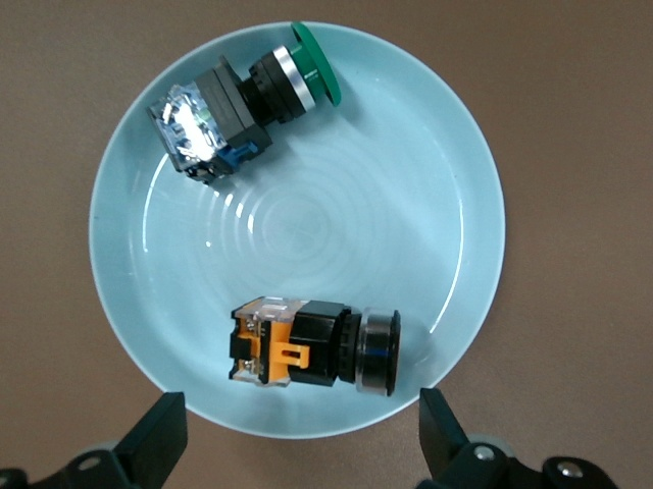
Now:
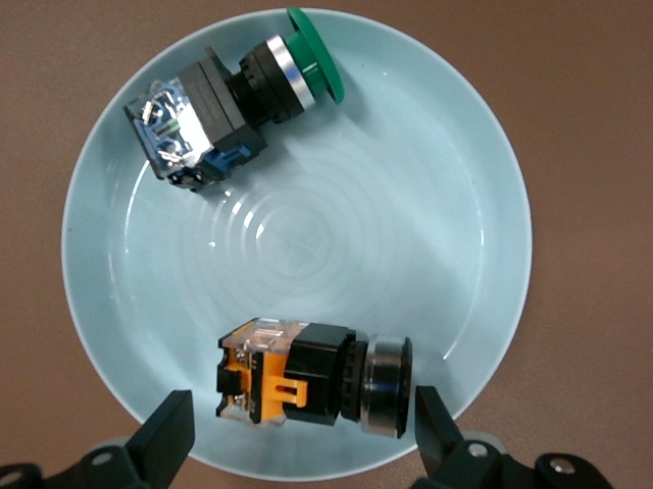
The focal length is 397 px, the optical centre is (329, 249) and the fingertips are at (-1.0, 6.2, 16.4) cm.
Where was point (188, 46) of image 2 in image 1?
[202, 54]
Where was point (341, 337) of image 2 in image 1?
[338, 311]
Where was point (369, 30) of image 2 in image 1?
[363, 41]
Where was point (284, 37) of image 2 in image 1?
[288, 47]
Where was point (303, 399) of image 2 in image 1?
[306, 361]
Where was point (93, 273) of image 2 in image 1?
[116, 257]
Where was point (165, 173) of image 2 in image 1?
[183, 167]
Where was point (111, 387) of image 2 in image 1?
[134, 357]
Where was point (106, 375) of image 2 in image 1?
[129, 346]
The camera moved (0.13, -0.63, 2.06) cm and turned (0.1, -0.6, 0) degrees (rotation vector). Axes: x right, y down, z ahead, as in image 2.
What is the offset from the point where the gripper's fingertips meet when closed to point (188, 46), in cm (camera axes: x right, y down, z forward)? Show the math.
Same point in image 1: (202, 54)
Lens distortion: small
With the camera's turn undone = (202, 54) rotated by (-0.1, 0.6, 0) degrees = (207, 55)
Parallax in x = 207 - 188 = 19 px
Pixels from centre = 207 - 329 = -122 px
Depth = (focal length * move right - pixels from centre * move ahead) / parallax = (397 * 0.13 - (-122) * 2.06) / 19 = (51.61 - (-251.32)) / 19 = 302.93 / 19 = 15.9 cm
Right of the camera = (x - centre x) * depth / focal length = (188 - 329) * 15.9 / 397 = -5.6 cm
Down from the camera = (y - centre y) * depth / focal length = (46 - 249) * 15.9 / 397 = -8.1 cm
From the fingertips = (right, down, depth) - fingertips = (-5.6, -8.1, 15.9) - (-1.0, 6.2, 16.4) = (-4.6, -14.3, -0.5) cm
Between the fingers? no
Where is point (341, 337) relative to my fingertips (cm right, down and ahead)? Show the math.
Same point in image 1: (338, 311)
Lens distortion: small
With the camera's turn undone = (338, 311) rotated by (-0.1, 0.6, 0) degrees = (342, 312)
Parallax in y = 312 - 337 = -25 px
Pixels from centre = 312 - 249 = 63 px
Depth = (focal length * move down - pixels from centre * move ahead) / parallax = (397 * (-0.63) - 63 * 2.06) / (-25) = (-250.11 - 129.78) / (-25) = -379.89 / (-25) = 15.2 cm
Right of the camera = (x - centre x) * depth / focal length = (341 - 329) * 15.2 / 397 = 0.5 cm
Down from the camera = (y - centre y) * depth / focal length = (337 - 249) * 15.2 / 397 = 3.4 cm
From the fingertips = (right, down, depth) - fingertips = (0.5, 3.4, 15.2) - (-1.0, 6.2, 16.4) = (1.5, -2.8, -1.2) cm
Between the fingers? no
